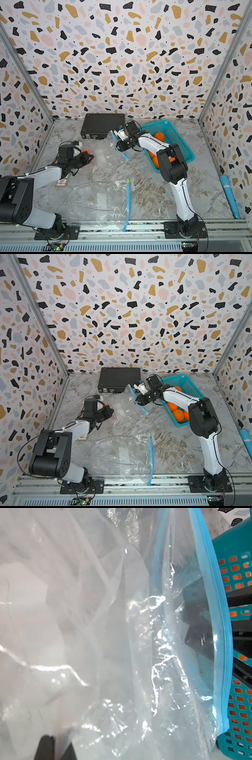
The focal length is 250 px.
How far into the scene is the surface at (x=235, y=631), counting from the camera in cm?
19.4 centimeters.

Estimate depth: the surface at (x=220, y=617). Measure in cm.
18.6 centimeters.

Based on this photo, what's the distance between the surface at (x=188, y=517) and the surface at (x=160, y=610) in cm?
6.3 centimeters.

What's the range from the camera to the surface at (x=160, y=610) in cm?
18.2 centimeters.

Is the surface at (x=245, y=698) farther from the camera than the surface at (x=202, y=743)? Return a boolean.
True

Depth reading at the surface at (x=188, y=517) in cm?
18.1 centimeters.

